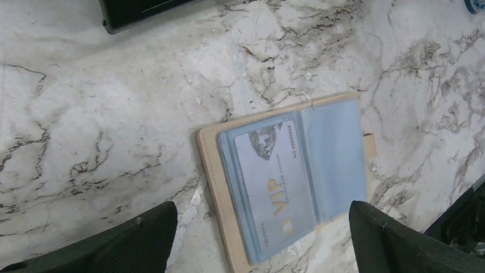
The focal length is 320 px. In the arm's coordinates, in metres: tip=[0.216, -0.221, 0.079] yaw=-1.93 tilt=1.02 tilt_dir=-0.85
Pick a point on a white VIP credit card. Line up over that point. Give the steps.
White VIP credit card: pixel (269, 153)
Spot straight below the gripper: (199, 194)
Offset right in the image ≈ 0.048 m
Offset up in the image ≈ 0.026 m
Image right, in the arm's axes = (cos(yaw), sin(yaw)) = (cos(-1.93), sin(-1.93)) = (-0.352, -0.936)
Image up, in the arm's axes = (-sin(yaw), cos(yaw)) = (0.936, -0.352)
Move = offset right × image right + offset up × image up = 0.048 × (-0.352, -0.936) + 0.026 × (0.936, -0.352) = (0.007, -0.054) m
Target = tip + move = (0.216, -0.221) + (0.007, -0.054) = (0.223, -0.275) m
Length of the move = √(0.007² + (-0.054)²) = 0.054 m
Already lined up (within 0.02 m)? 0.054 ≥ 0.02, so no
